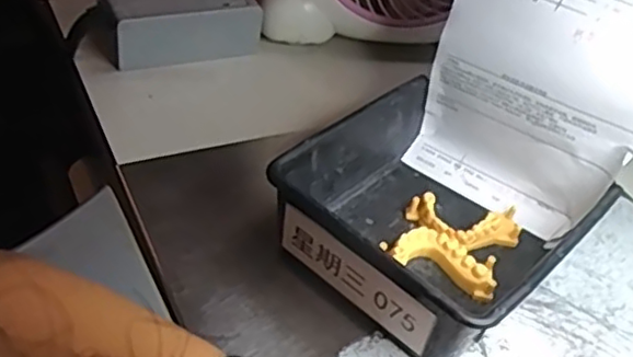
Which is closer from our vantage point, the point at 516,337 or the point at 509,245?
the point at 516,337

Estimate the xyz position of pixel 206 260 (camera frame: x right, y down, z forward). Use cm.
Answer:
(-7.3, 5.4, 45.4)

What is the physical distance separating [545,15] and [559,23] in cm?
1.1

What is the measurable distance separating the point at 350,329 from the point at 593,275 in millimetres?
186

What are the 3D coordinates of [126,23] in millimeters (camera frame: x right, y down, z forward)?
(-156, -128, 565)

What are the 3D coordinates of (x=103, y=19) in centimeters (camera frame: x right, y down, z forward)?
(-18.0, -13.5, 57.9)

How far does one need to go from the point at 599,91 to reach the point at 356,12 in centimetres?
26.4

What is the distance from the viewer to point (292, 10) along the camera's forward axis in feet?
2.095

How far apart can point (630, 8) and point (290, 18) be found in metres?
0.300

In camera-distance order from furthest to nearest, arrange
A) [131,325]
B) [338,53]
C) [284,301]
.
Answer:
1. [338,53]
2. [284,301]
3. [131,325]

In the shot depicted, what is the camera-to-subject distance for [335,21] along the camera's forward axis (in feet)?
2.150

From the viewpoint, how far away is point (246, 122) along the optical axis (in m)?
0.640

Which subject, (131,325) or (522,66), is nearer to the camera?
(131,325)

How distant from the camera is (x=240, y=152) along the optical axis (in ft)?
1.747

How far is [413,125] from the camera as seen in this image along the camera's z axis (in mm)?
544

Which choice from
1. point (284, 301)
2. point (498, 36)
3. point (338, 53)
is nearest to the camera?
point (284, 301)

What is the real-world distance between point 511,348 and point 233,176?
225mm

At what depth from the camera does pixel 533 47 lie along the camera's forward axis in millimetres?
466

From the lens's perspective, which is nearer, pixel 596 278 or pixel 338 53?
pixel 596 278

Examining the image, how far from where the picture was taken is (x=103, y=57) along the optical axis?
58.4cm

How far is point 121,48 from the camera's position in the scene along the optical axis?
577mm

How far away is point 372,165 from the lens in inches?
20.47

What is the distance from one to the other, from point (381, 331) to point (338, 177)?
11.6 cm
